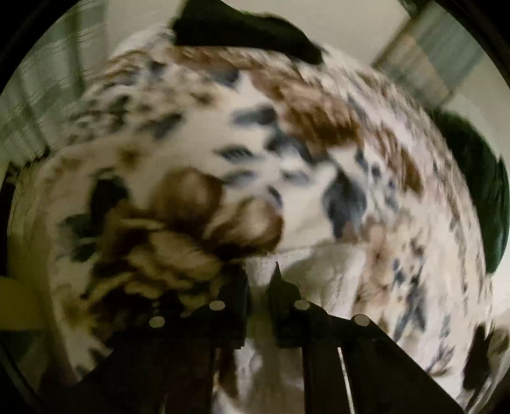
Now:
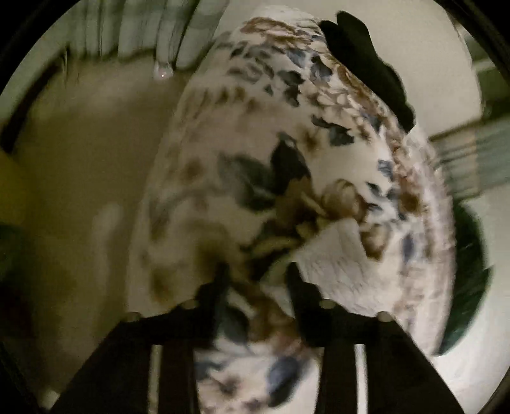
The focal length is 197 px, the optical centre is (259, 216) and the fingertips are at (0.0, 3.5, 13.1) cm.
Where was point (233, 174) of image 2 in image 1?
[66, 237]
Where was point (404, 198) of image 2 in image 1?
[312, 134]
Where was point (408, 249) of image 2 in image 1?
[348, 202]
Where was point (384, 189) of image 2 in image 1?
[254, 143]
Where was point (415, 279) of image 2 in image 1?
[390, 235]
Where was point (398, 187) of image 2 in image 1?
[291, 126]
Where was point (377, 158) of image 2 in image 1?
[229, 113]
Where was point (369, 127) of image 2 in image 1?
[212, 87]
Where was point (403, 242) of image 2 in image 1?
[326, 197]
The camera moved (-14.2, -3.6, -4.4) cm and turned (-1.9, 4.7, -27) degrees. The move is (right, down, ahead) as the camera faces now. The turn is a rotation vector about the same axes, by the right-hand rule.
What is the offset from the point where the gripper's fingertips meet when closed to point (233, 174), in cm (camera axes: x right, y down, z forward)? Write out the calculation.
Same point in image 1: (66, 237)
Lens distortion: too large to triangulate
Depth: about 13.6 cm
Right of the camera = (x - centre x) * depth / focal length = (233 - 259) * 13.6 / 197 = -1.8 cm
Down from the camera = (y - centre y) * depth / focal length = (174 - 216) * 13.6 / 197 = -2.9 cm
Offset = (right, down, depth) - fingertips = (-1.8, -2.9, 13.6) - (0.0, 3.5, 13.1) = (-1.8, -6.4, 0.5) cm
Would closing now pinch that exact spot? no
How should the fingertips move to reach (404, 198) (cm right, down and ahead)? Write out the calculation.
Same point in image 1: (312, 134)
Lens distortion: too large to triangulate
Depth: about 20.9 cm
Right of the camera: about 19.6 cm
Down from the camera: about -2.5 cm
Offset = (right, down, depth) - fingertips = (19.6, -2.5, 20.9) - (0.0, 3.5, 13.1) = (19.6, -6.0, 7.8) cm
Would closing now pinch that exact spot? no
